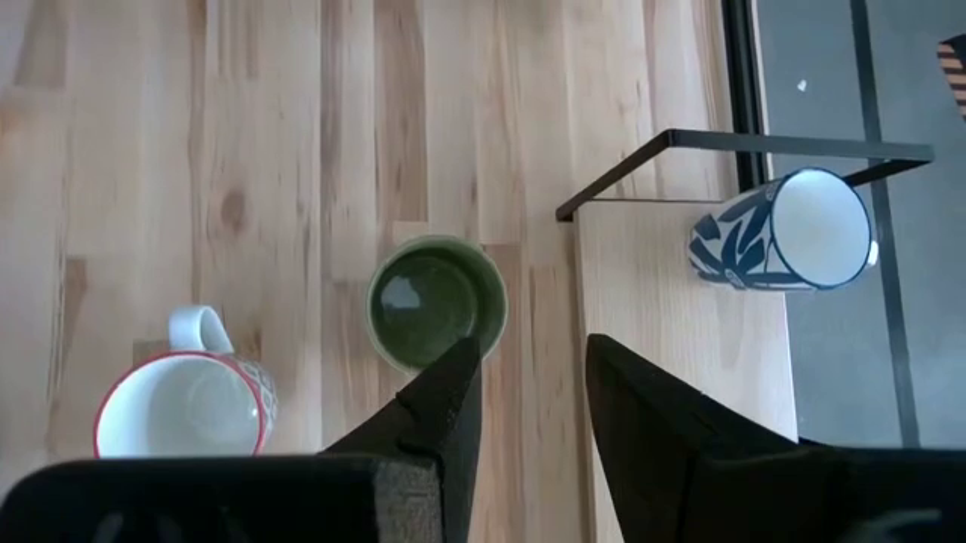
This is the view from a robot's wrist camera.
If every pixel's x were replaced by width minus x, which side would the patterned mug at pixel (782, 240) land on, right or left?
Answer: left
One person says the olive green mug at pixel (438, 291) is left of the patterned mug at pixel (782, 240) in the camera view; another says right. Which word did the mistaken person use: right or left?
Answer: right
